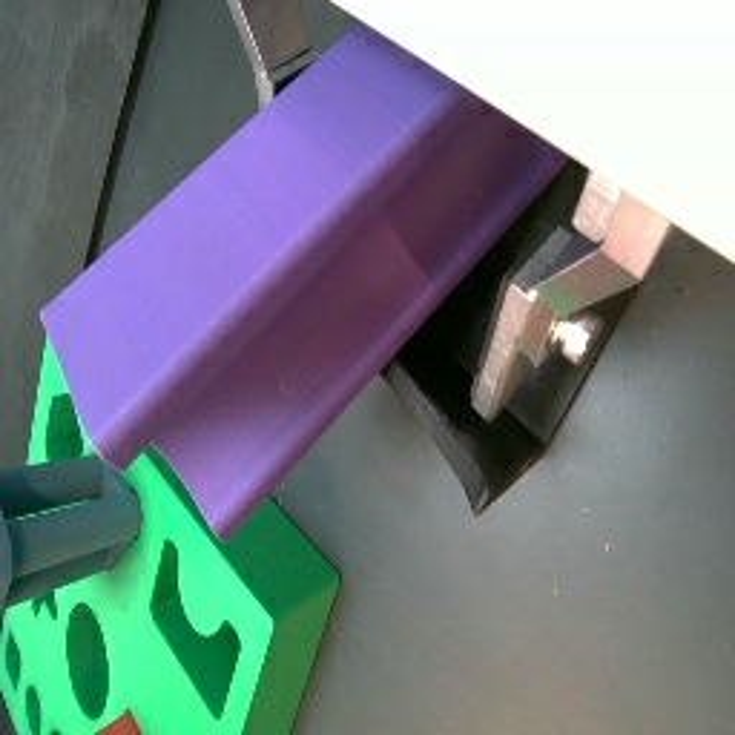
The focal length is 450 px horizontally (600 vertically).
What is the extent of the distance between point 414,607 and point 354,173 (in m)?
0.159

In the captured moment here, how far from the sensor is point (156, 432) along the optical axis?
0.089m

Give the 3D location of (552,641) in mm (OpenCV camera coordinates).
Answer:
(75, 79, 173)

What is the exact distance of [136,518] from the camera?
23.6 centimetres

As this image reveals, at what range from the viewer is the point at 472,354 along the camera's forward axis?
0.595ft

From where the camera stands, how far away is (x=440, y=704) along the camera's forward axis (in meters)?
0.199

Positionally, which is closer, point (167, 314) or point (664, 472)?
point (167, 314)

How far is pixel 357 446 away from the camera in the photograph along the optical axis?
222 millimetres

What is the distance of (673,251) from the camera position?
15.0cm

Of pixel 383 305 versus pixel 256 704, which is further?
pixel 256 704

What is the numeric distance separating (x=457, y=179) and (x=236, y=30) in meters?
0.211

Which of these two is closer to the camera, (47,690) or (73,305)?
(73,305)

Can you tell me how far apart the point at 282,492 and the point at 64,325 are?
0.548 ft

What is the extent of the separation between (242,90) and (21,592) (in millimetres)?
227

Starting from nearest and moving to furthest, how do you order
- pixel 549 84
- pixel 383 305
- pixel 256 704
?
pixel 549 84
pixel 383 305
pixel 256 704

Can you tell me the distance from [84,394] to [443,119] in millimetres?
87

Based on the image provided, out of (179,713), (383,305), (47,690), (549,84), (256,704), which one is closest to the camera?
(549,84)

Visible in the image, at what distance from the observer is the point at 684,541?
0.490 ft

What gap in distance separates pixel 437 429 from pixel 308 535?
13.1cm

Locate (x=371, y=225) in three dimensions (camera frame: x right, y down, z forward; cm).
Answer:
(0.3, -2.6, 10.9)

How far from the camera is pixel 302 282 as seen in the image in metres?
0.096

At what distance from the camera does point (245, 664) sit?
196 millimetres

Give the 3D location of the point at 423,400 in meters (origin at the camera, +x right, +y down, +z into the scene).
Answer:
(0.020, 0.007, 0.137)
